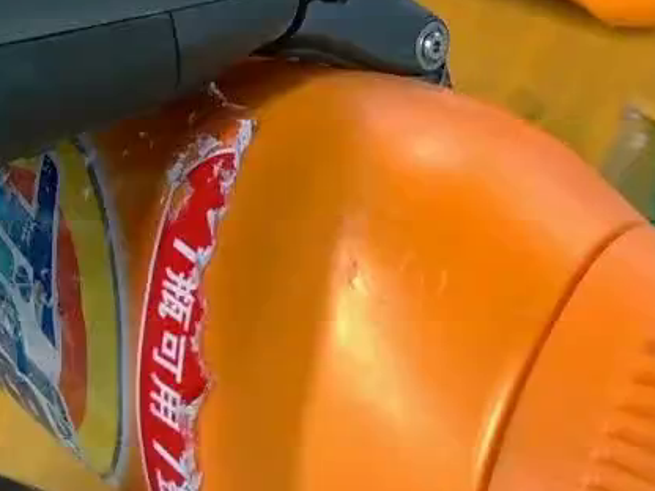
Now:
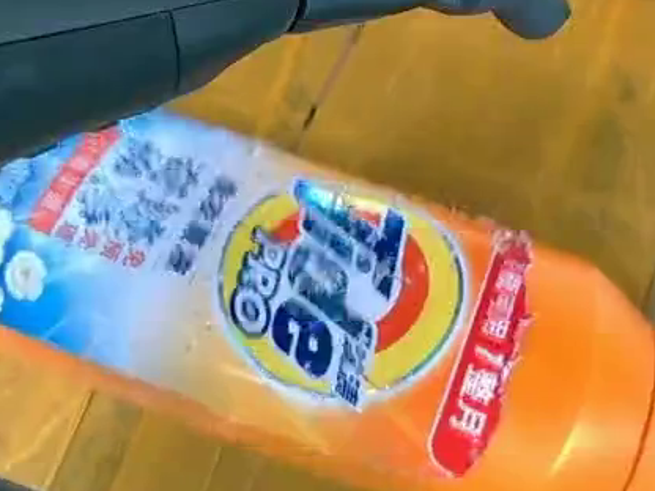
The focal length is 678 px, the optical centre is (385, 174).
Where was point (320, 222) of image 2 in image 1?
moved
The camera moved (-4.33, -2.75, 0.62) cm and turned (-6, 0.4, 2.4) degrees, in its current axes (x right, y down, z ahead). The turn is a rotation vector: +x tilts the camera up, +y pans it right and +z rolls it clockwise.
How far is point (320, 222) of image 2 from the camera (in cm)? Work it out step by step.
Same point in image 1: it moved, so can't triangulate
Depth ≈ 18.0 cm
